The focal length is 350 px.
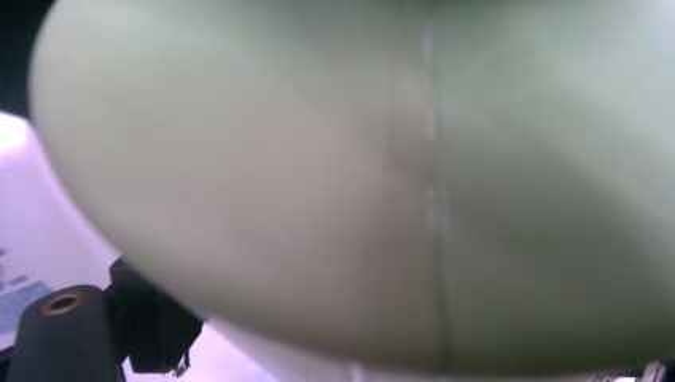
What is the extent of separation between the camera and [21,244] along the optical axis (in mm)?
159
